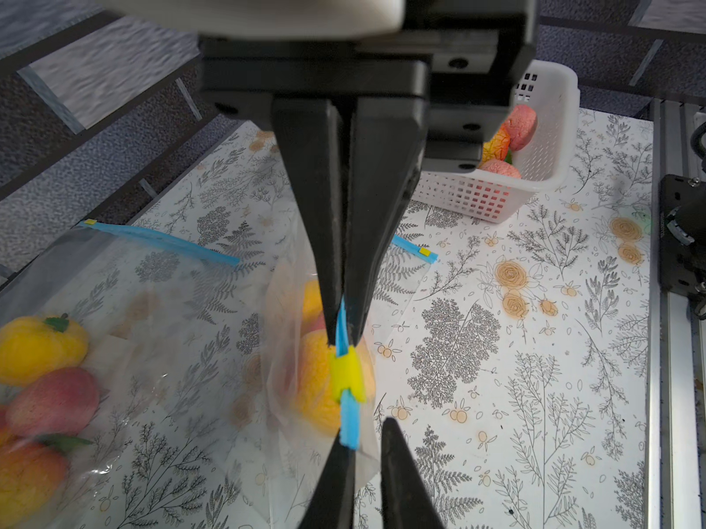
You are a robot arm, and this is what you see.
- fingertips to the peach at pixel <55, 406> (inches): 14.0
